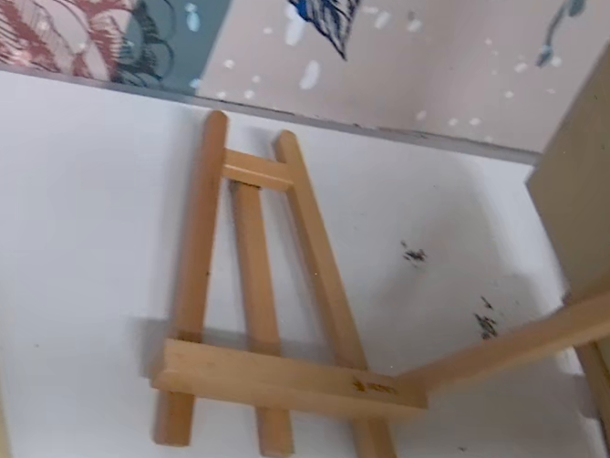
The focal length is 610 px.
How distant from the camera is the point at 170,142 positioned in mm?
529

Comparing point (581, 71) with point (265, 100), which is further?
point (581, 71)

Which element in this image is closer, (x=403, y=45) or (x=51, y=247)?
(x=51, y=247)

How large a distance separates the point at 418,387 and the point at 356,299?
0.109 metres

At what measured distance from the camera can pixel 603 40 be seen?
787 millimetres

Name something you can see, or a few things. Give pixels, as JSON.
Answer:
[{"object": "collapsed wooden easel", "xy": [273, 349]}]

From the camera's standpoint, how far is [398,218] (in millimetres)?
641

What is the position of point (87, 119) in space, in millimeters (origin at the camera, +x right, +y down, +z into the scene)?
(-177, -85, 491)

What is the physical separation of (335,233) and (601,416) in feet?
0.845

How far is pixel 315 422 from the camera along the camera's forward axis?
44.4 centimetres

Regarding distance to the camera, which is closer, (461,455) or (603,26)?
(461,455)

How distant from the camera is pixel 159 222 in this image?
0.471m

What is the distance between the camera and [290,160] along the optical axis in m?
0.547

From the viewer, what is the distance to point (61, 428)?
1.091 feet

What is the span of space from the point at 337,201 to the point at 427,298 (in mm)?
113

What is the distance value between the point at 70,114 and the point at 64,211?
9.6 cm

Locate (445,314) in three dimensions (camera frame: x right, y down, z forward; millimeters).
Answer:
(115, 74, 596)

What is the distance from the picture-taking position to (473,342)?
59.5 centimetres
